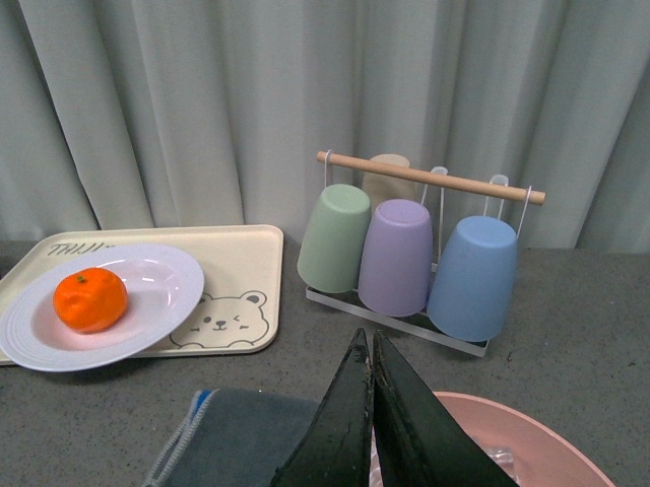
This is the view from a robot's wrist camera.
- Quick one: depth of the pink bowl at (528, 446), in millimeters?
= 254
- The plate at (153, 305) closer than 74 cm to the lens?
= yes
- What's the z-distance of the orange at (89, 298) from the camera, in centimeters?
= 42.9
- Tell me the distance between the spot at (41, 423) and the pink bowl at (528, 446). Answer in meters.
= 0.407
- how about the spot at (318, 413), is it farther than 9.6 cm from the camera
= no
